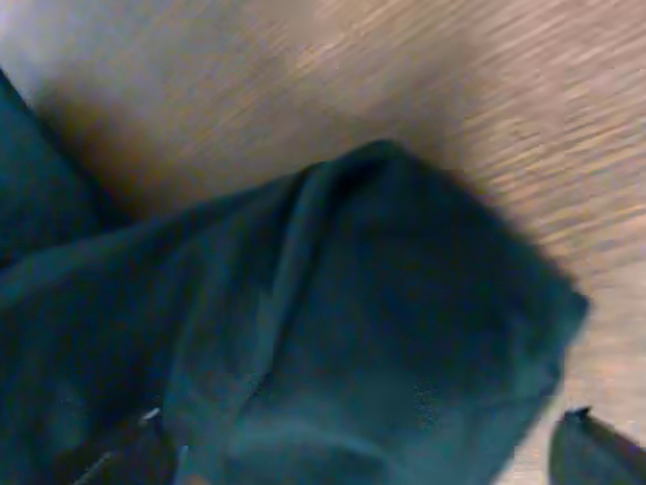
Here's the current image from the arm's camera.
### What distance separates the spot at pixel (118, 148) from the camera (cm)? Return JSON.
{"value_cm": 26.1}

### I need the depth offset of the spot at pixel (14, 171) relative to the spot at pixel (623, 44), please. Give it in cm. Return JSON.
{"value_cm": 14.3}

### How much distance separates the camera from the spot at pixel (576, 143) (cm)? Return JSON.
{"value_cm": 14.4}

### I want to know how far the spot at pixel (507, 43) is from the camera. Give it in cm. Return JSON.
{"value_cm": 15.0}

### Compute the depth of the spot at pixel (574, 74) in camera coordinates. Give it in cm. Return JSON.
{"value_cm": 14.1}

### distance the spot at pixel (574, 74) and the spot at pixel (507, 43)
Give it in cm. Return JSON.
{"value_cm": 2.2}

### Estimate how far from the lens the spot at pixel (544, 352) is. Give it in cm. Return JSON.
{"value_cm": 15.7}

